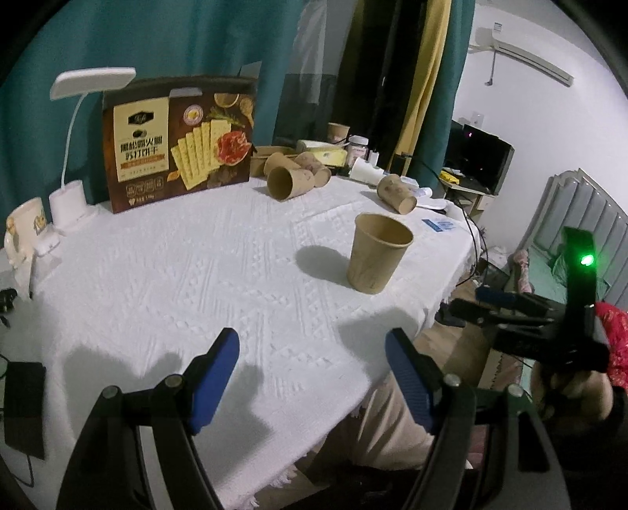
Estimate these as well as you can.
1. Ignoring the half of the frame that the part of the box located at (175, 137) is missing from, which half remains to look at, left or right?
left
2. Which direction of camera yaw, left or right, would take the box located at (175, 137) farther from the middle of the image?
right
